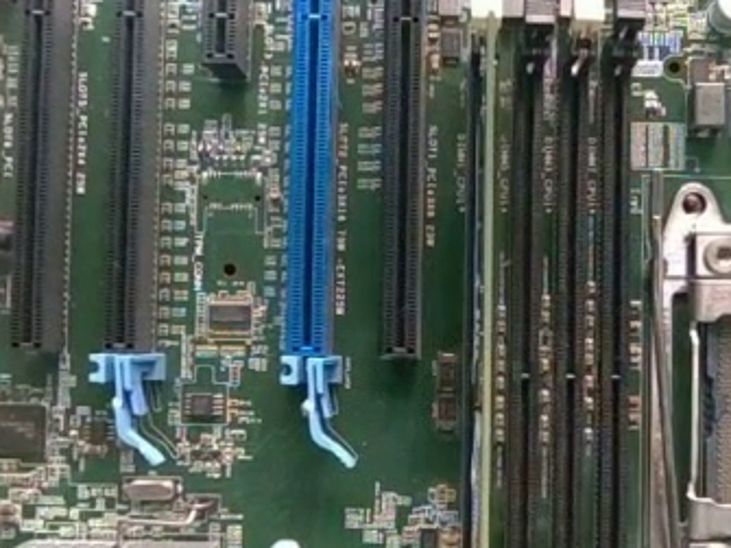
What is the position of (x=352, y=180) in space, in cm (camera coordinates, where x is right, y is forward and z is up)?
(-0.3, 20.4, 2.2)

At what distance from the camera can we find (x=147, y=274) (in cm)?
20.3

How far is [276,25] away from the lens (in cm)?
20.9

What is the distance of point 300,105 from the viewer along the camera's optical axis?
19.8 centimetres

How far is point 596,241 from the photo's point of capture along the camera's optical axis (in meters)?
0.20

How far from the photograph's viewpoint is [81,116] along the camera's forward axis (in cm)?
21.1

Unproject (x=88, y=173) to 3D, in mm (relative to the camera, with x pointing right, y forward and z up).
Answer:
(-63, 209, 23)

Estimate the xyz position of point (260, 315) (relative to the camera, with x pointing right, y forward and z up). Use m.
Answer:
(-0.024, 0.203, -0.010)

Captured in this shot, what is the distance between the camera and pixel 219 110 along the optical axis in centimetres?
20.9

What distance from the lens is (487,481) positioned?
0.18 meters

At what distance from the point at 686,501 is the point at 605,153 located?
0.269 feet

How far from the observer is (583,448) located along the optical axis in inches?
7.48

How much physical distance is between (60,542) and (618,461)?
12.7cm

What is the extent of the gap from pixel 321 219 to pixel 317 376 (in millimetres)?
35

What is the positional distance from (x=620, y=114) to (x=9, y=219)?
14.4 cm

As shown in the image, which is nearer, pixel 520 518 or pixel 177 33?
pixel 520 518

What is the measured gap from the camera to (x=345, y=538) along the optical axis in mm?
196

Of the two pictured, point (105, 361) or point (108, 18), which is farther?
point (108, 18)

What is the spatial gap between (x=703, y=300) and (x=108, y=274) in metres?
0.14

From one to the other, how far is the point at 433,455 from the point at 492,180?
64mm
